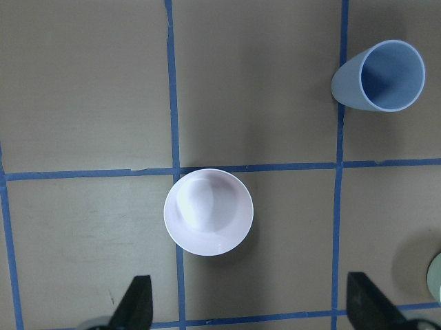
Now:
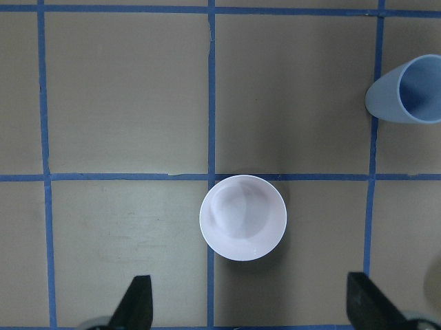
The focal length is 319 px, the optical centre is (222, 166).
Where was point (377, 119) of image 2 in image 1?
[343, 106]
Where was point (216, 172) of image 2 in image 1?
[180, 165]
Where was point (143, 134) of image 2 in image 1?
[102, 129]
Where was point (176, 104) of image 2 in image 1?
[135, 96]
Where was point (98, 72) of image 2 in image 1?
[49, 64]
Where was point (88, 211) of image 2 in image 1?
[48, 211]
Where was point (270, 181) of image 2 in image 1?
[236, 174]
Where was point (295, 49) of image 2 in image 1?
[258, 35]
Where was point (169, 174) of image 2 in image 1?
[132, 170]
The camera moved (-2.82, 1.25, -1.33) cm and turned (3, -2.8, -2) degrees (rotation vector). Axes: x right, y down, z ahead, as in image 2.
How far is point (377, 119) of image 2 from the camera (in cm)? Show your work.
In image 1: (343, 106)
Lens distortion: small
Corrected for the turn = (343, 106) rotated by (-3, 2.8, 2) degrees = (362, 127)
Disparity in x = 362 - 377 = -15 px
Pixels from centre = 362 - 222 = 140 px
Depth = (focal length × move right - pixels from centre × move ahead) / disparity = (319 × (-2.82) - 140 × (-1.33)) / (-15) = (-899.58 - (-186.2)) / (-15) = -713.38 / (-15) = 47.6 cm
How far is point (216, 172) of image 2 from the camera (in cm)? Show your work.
In image 1: (180, 165)
Lens distortion: small
Corrected for the turn = (180, 165) rotated by (-3, 2.8, 2) degrees = (196, 180)
Disparity in x = 196 - 216 = -20 px
Pixels from centre = 196 - 222 = -26 px
Depth = (focal length × move right - pixels from centre × move ahead) / disparity = (319 × (-2.82) - (-26) × (-1.33)) / (-20) = (-899.58 - 34.58) / (-20) = -934.16 / (-20) = 46.7 cm
